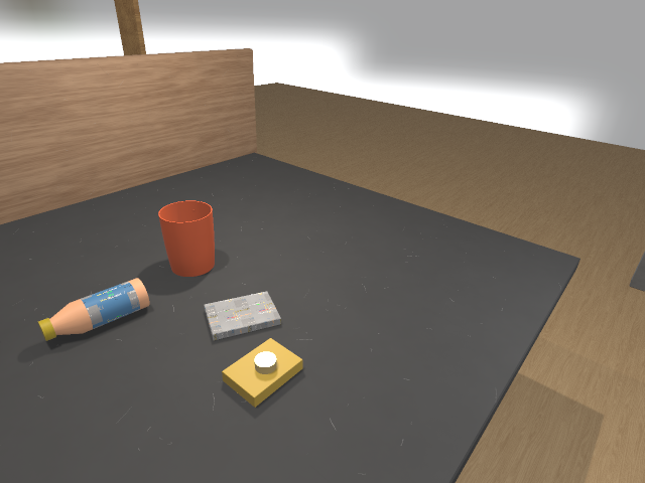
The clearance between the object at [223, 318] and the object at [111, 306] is 3 inches.
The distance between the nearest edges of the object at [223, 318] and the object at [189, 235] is 4 inches.
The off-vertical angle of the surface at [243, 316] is 90 deg.
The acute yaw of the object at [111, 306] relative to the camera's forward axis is 46 deg.
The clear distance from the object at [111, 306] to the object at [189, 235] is 3 inches.
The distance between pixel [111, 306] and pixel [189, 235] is 7 inches.
